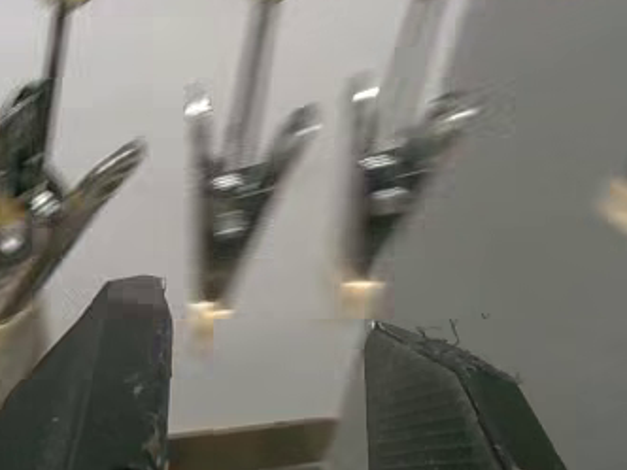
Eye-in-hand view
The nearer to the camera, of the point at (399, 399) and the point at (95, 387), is the point at (95, 387).
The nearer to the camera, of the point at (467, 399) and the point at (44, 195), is the point at (467, 399).
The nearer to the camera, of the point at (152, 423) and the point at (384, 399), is the point at (152, 423).
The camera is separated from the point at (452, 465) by 77 mm.
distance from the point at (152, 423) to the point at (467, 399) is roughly 33 mm
